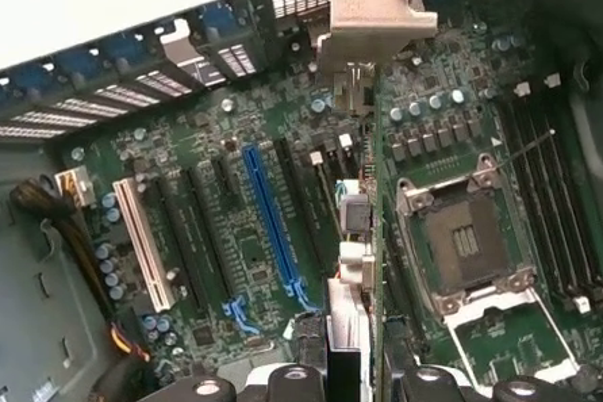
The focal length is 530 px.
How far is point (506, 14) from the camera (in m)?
0.343
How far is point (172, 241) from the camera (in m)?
0.332
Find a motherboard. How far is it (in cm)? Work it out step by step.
Location: (221, 187)
Edges: (112, 298), (586, 180)
Span in pixels = sqrt((586 - 112)**2 + (298 - 180)**2) = 488 px
Physical span ~ 31.7 cm
Distance = focal length * physical span / span in pixels = 530 * 31.7 / 488 = 34.4 cm
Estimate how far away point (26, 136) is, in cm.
29.1
